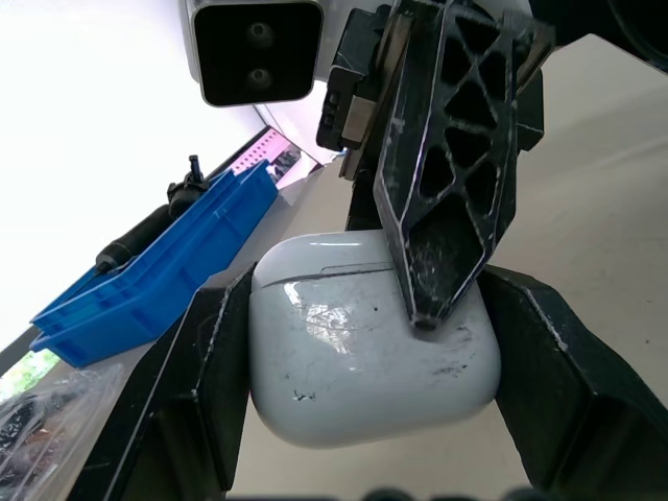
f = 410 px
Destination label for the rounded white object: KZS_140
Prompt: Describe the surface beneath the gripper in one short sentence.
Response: It is a plain, pale, flat surface.

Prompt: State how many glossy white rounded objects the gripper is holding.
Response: Just one

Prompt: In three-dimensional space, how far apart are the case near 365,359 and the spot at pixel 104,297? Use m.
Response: 0.423

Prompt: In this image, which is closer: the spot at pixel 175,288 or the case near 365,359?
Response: case near 365,359

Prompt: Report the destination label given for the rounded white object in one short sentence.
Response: The destination label is KZS_140.

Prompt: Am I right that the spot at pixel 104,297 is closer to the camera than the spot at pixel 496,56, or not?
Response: No

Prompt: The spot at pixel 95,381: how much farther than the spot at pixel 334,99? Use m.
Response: 0.251

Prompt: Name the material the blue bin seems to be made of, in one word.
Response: Plastic

